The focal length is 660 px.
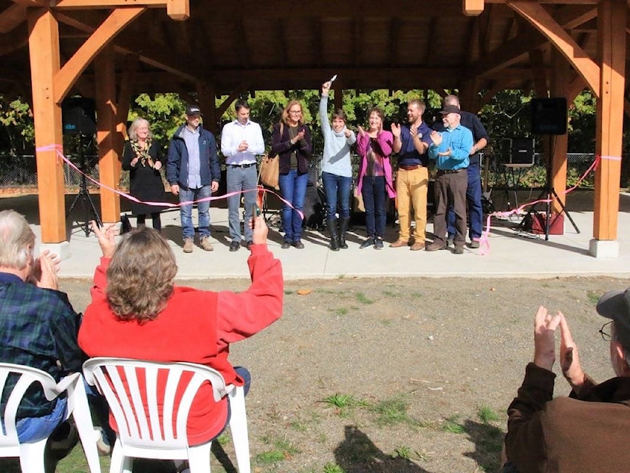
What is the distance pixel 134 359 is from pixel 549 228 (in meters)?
7.39

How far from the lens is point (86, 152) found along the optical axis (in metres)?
23.6

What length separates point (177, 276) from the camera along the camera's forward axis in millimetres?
6355

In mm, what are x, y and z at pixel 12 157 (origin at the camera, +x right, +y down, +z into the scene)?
(-9407, -2466, 20495)

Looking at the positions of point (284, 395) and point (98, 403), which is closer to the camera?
point (98, 403)

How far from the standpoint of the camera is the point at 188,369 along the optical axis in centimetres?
215

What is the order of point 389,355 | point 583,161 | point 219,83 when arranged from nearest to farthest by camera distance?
1. point 389,355
2. point 219,83
3. point 583,161

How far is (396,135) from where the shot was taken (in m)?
7.09

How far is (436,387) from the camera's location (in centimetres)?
377

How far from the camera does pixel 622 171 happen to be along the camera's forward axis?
21878 mm

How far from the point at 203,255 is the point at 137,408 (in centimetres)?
522

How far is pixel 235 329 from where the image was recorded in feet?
7.37

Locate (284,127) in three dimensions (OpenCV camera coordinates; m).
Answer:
(-0.33, -1.20, 7.28)

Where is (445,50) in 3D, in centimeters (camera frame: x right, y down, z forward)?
(252, -358, 1268)

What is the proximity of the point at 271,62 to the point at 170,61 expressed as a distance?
2998 millimetres

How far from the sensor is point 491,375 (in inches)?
155

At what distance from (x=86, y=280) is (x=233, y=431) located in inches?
172

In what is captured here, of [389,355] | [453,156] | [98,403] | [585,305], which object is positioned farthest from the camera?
[453,156]

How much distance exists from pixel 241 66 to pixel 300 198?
6.80 m

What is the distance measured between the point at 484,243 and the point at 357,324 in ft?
10.3

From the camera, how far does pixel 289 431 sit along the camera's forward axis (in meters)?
3.23

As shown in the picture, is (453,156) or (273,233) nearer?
(453,156)

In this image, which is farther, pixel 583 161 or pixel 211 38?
pixel 583 161
